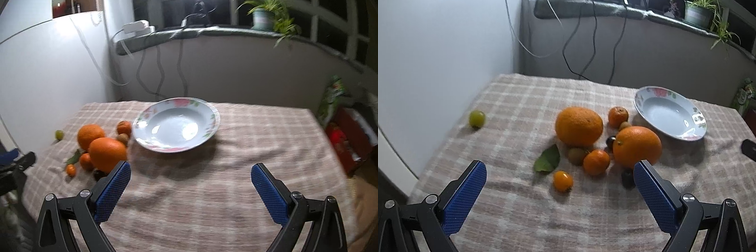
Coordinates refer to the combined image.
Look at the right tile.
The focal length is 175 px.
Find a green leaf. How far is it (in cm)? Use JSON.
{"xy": [548, 159], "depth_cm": 25.1}
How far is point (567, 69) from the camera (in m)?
0.708
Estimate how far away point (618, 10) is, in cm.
54.3
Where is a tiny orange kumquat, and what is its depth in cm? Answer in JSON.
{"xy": [563, 180], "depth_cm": 20.7}
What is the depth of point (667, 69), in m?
0.649
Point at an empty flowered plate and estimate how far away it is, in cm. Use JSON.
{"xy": [645, 95], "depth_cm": 36.5}
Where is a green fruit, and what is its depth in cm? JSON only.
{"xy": [477, 118], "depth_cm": 29.0}
